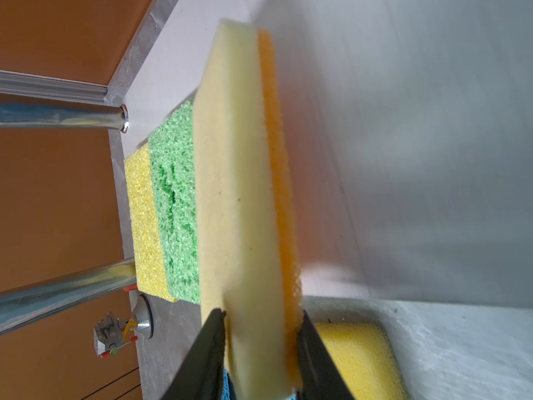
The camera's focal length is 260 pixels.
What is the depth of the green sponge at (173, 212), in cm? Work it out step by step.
Physical span ≈ 11.7 cm
Edges: (170, 117), (177, 297)
Span in the image = √((177 - 170)² + (297 - 117)²) = 180 px
Depth = focal length × physical span / span in the image = 260 × 11.7 / 180 = 16.9 cm
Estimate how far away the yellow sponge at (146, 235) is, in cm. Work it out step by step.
Physical span ≈ 12.1 cm
Edges: (131, 154), (157, 295)
Span in the image = √((157 - 131)² + (295 - 154)²) = 143 px
Depth = focal length × physical span / span in the image = 260 × 12.1 / 143 = 22.0 cm
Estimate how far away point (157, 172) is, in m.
0.19
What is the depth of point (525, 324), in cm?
11.5
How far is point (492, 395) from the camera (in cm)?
12.4
